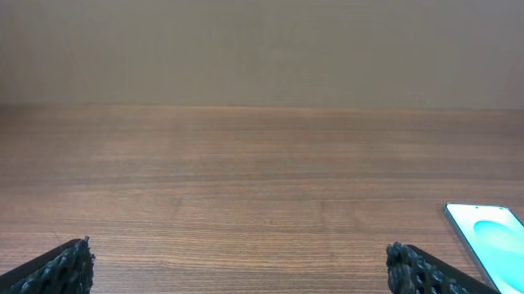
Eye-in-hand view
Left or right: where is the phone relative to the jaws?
Easy: right.

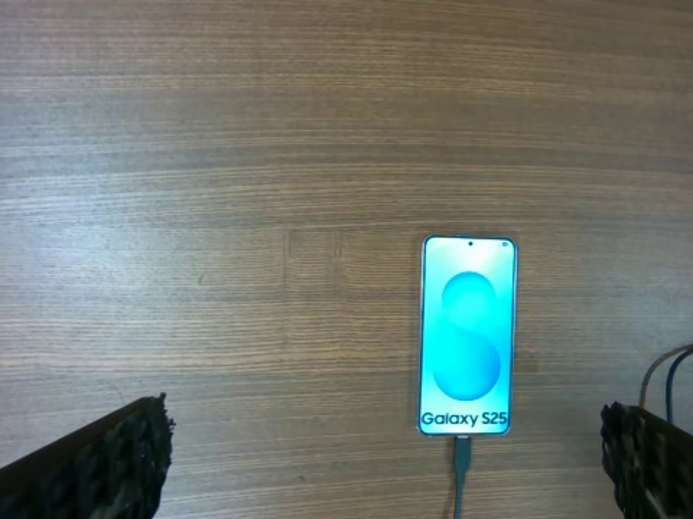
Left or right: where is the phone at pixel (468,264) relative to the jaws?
Easy: right.

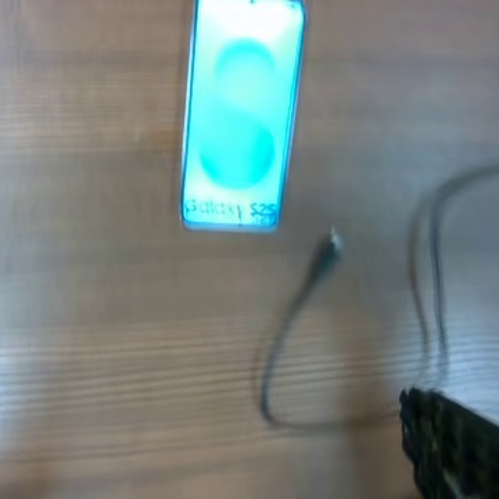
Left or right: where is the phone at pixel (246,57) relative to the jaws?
Easy: right.

